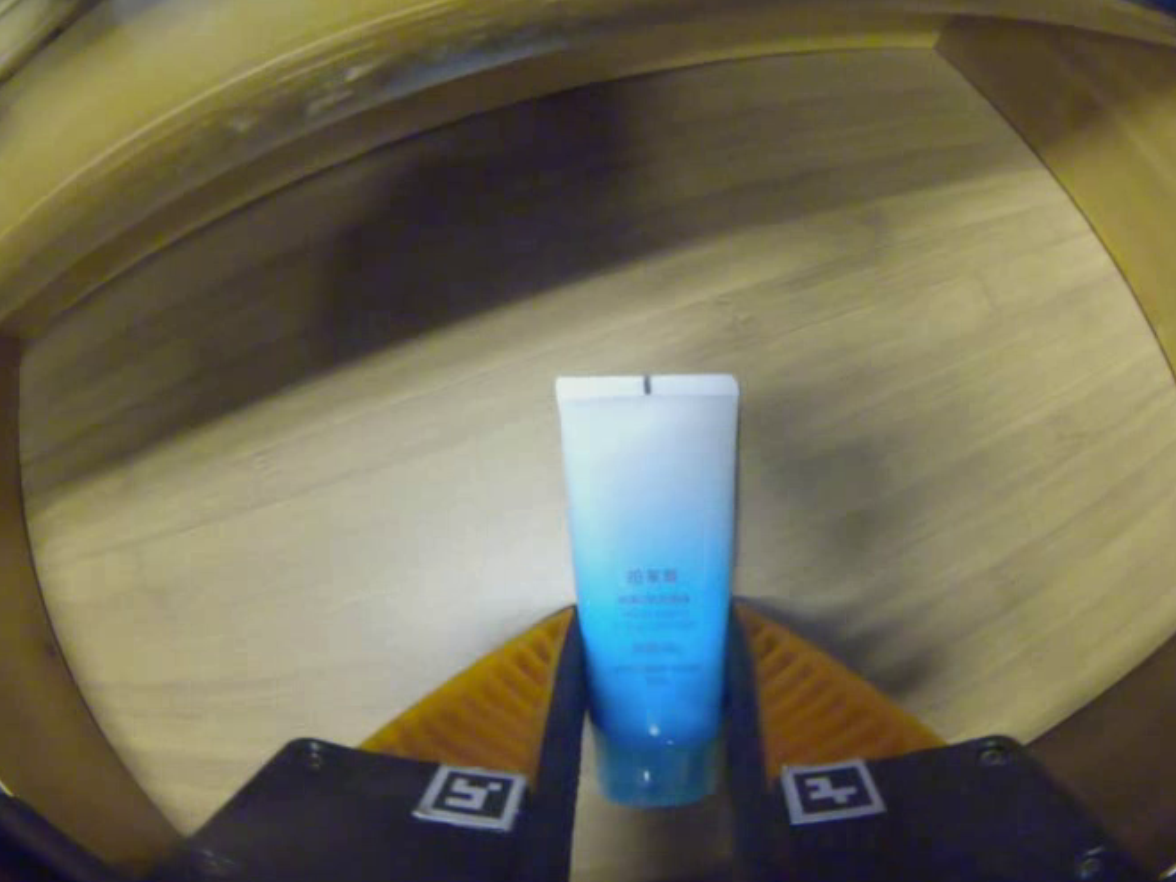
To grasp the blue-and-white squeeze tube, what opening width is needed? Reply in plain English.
The span of the blue-and-white squeeze tube from edge to edge is 35 millimeters.

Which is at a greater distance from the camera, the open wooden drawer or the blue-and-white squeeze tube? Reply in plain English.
Checking the open wooden drawer against the blue-and-white squeeze tube, the farther from the camera turns out to be the open wooden drawer.

